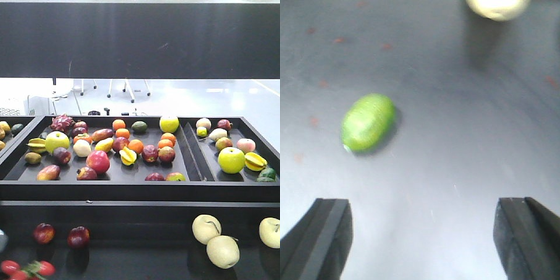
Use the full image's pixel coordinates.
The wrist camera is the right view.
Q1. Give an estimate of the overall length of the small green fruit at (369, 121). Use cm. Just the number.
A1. 8.2

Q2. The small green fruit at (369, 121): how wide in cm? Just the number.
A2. 5.5

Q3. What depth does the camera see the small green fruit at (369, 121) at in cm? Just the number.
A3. 37.1

